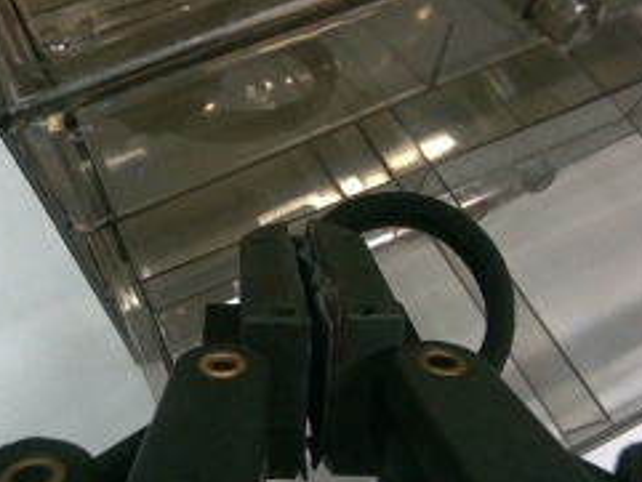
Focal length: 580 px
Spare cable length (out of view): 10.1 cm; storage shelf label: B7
### What distance is the spot at column 336, row 1 from the camera at?
9.6 centimetres

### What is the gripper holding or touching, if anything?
It appears to be holding a black, ring-like loop between its fingertips.

### What's the 3D distance the spot at column 627, row 478 to the spot at column 560, row 339?
12.7 centimetres

### For this image, determine the depth of the drawer knob at column 563, row 6.
12.0 centimetres

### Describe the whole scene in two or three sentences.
A dark two-fingered gripper reaches into view from the bottom, with a black curved loop beside its fingertips. Behind it is a see-through, smoky plastic unit that looks like a set of drawers, seen at a tilt. The surface around it is pale and plain.

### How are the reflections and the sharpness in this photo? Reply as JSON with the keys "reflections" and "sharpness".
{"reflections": "bright highlights on the clear plastic", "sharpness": "slightly soft"}

### How far from the drawer knob at column 563, row 6 is the spot at column 25, row 275?
16.3 centimetres

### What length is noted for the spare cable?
The spare cable is noted as 10.1 cm long.

